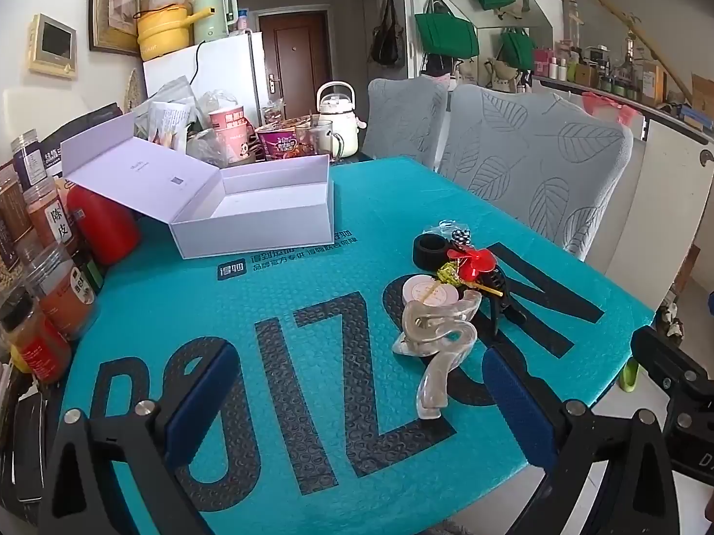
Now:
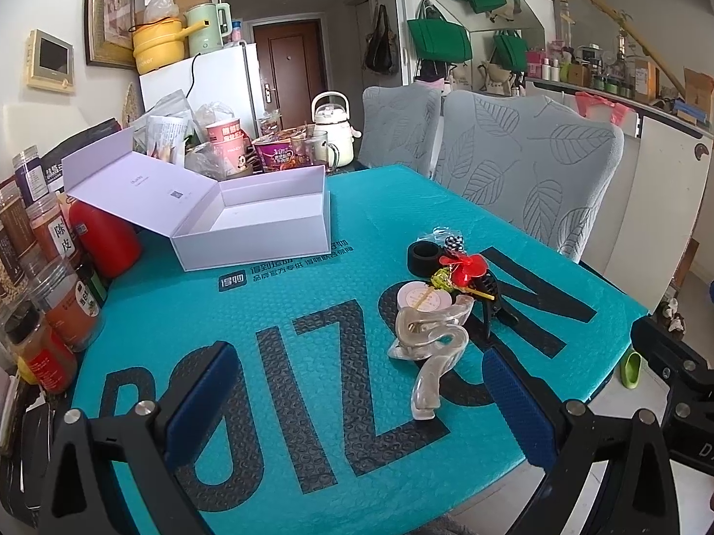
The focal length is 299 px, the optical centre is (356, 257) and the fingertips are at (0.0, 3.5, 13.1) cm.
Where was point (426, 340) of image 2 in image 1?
[434, 336]
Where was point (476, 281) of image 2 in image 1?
[484, 276]
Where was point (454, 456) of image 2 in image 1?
[459, 459]
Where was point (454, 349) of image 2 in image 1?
[462, 346]
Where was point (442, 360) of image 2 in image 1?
[450, 357]
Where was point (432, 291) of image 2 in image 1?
[438, 285]
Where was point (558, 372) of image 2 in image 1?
[565, 373]
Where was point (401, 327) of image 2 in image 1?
[407, 322]
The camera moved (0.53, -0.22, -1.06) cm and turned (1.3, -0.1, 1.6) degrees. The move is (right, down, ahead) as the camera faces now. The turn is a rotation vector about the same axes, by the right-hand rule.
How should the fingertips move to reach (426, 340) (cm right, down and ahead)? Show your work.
In image 1: (434, 336)
Lens distortion: small
Without the rotation = (434, 336) rotated by (-1.3, 0.1, -1.6) degrees = (437, 341)
Parallax in x = 437 - 426 = 11 px
Pixels from centre = 437 - 356 = 81 px
Depth = (focal length * move right - pixels from centre * move ahead) / parallax = (299 * 0.53 - 81 * (-1.06)) / 11 = (158.47 - (-85.86)) / 11 = 244.33 / 11 = 22.2 cm
Right of the camera ≈ 5.5 cm
Down from the camera ≈ 6.5 cm
From the fingertips = (right, down, depth) - fingertips = (5.5, 6.5, 22.2) - (0.0, 3.5, 13.1) = (5.5, 3.0, 9.1) cm
Between the fingers? no
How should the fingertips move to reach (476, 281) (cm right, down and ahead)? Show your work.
In image 1: (484, 276)
Lens distortion: small
Without the rotation = (484, 276) rotated by (-1.3, 0.1, -1.6) degrees = (485, 279)
Parallax in x = 485 - 476 = 9 px, too small to triangulate
Depth ≈ 27.8 cm
Right of the camera ≈ 11.9 cm
Down from the camera ≈ 2.3 cm
From the fingertips = (right, down, depth) - fingertips = (11.9, 2.3, 27.8) - (0.0, 3.5, 13.1) = (11.9, -1.2, 14.7) cm
Between the fingers? no
